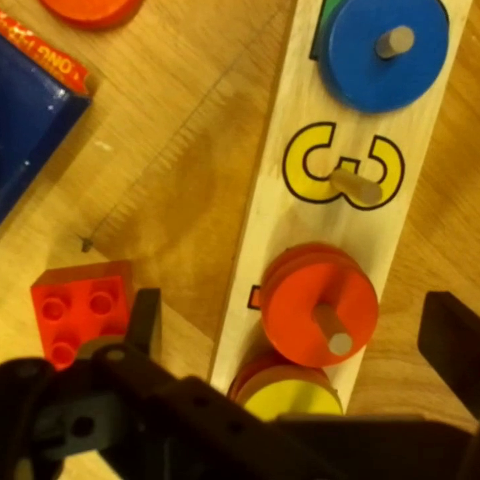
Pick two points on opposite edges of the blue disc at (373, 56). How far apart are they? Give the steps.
Real span ≈ 3.7 cm
Opposite edges: (320, 56), (446, 56)
Apparent span = 446 - 320 = 126 px
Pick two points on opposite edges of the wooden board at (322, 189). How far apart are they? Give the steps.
Real span ≈ 5.3 cm
Opposite edges: (257, 175), (407, 209)
Apparent span = sqrt((407 - 257)^2 + (209 - 175)^2) = 154 px
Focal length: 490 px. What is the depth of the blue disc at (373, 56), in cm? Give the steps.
Distance = focal length * real span / apparent span = 490 * 3.7 / 126 = 14.4 cm
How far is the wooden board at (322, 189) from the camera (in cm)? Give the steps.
Distance = focal length * real span / apparent span = 490 * 5.3 / 154 = 16.9 cm
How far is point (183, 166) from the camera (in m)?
0.174
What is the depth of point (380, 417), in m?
0.098
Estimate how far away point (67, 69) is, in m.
0.157
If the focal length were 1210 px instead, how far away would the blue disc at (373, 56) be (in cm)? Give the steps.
Distance = focal length * real span / apparent span = 1210 * 3.7 / 126 = 35.5 cm
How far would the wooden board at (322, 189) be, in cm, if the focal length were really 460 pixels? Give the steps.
Distance = focal length * real span / apparent span = 460 * 5.3 / 154 = 15.8 cm
